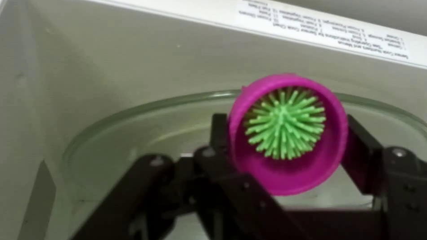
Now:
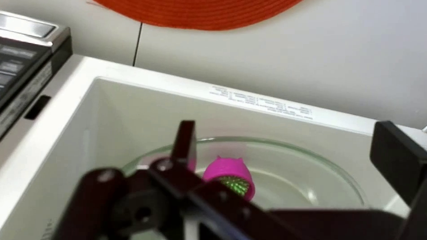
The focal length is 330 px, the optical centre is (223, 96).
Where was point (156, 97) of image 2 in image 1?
[143, 23]
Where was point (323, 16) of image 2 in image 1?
out of view
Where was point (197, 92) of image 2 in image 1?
[218, 13]
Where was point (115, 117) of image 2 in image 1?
[70, 54]
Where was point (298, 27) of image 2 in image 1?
out of view
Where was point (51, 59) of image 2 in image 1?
out of view
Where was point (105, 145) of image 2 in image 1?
[63, 94]
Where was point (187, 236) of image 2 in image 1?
on the gripper
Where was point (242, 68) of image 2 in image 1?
out of view
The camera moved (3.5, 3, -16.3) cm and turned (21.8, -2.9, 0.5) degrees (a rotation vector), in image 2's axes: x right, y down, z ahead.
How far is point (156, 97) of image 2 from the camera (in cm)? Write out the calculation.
In image 1: (143, 23)
Lens distortion: small
Without the rotation = (143, 23) rotated by (-21.8, 2.9, -0.5) degrees = (161, 151)
Shift in y = 151 − 97 = 54 px
Pixels from centre = 151 − 96 = 55 px
Depth = (focal length × move down − pixels from centre × move ahead) / shift = (330 × 3 − 55 × (-16.3)) / 54 = (990 − (-896.5)) / 54 = 1886.5 / 54 = 34.9 cm
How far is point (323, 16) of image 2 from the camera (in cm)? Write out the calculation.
In image 1: out of view, so can't triangulate
Estimated depth ≈ 35.2 cm
